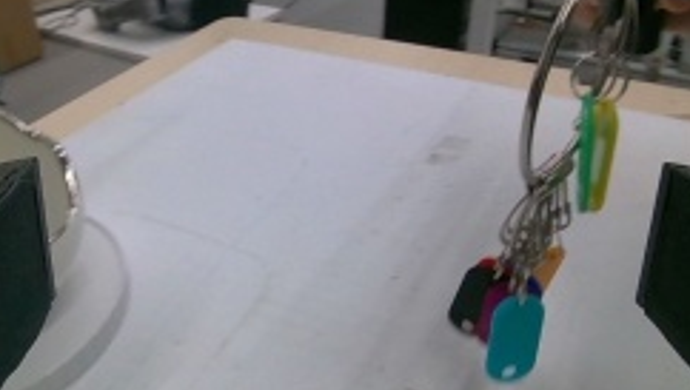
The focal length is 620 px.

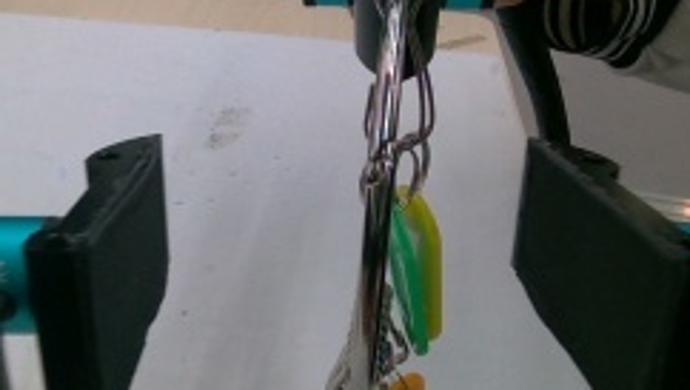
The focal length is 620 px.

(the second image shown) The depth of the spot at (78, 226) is 7.3 cm.
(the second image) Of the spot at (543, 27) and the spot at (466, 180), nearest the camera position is the spot at (543, 27).
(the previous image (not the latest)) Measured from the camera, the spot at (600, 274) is 39.7 cm away.
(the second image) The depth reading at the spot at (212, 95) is 46.6 cm.
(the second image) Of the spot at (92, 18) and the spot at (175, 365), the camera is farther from the spot at (92, 18).
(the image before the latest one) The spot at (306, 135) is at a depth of 52.4 cm.
